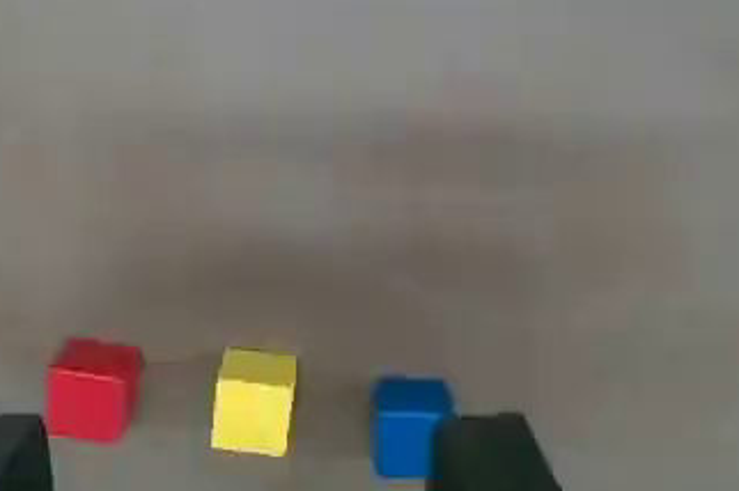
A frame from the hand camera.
[request] Of the yellow cube at (258, 379) or the red cube at (95, 375), which one would someone be wrong to call the one on the left in this photo?
[reply] the yellow cube
[request] Scanning the image left to right, which of the small solid dark-blue cube at (411, 407) or the yellow cube at (258, 379) would the arm reach last?
[reply] the small solid dark-blue cube
[request] Is the x-value of the small solid dark-blue cube at (411, 407) larger than that of the red cube at (95, 375) in the image?
[reply] yes
